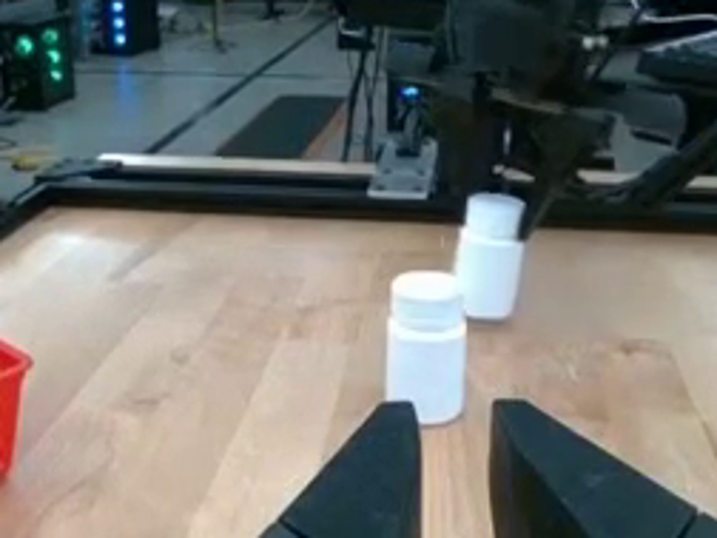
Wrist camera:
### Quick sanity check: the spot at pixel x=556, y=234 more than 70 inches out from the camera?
No

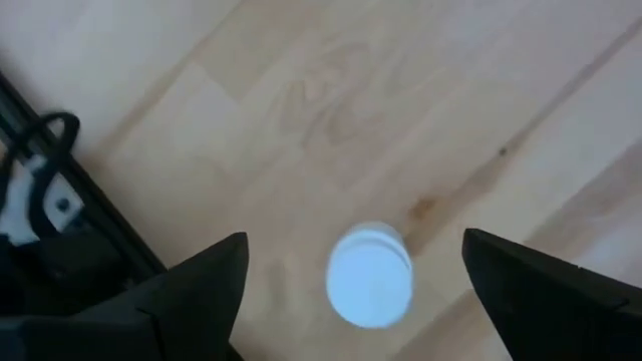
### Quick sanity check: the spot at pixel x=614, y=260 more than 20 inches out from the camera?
No

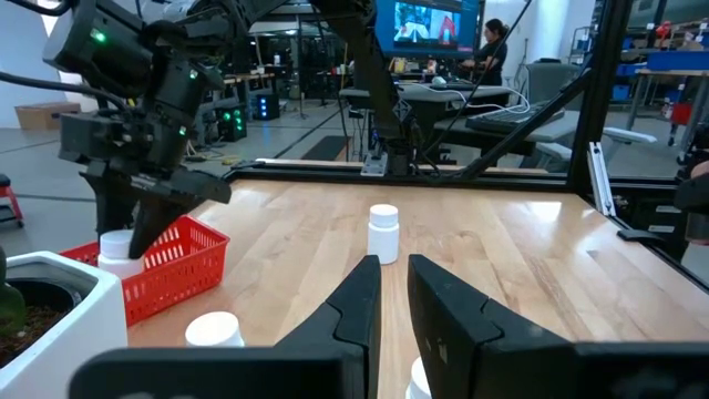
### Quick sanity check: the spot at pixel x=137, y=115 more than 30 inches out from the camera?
No

